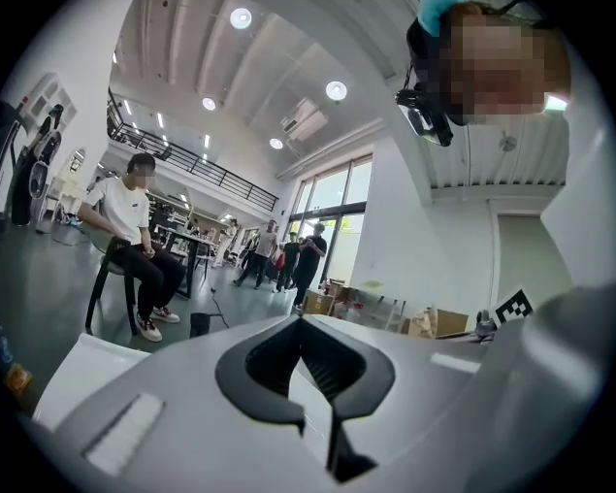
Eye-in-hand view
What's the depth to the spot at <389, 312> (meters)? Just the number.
1.89
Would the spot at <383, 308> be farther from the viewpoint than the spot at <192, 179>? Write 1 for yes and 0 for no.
0
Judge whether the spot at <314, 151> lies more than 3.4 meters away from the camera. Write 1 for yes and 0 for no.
1
